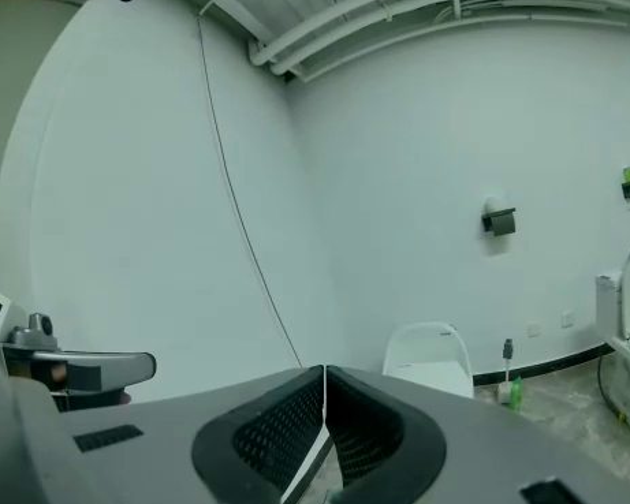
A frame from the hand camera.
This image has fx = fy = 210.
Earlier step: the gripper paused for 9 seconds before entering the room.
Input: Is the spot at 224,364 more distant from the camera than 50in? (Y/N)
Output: N
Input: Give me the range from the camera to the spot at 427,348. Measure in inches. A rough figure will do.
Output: 35in
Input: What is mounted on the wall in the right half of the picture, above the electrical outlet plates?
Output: A dark toilet paper holder
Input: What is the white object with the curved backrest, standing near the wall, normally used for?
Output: Sitting on
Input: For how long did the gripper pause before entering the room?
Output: 9 seconds
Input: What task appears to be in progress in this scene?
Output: The gripper appears to be operating in a bathroom, possibly for a cleaning or tidying task, although the exact task is not clear.
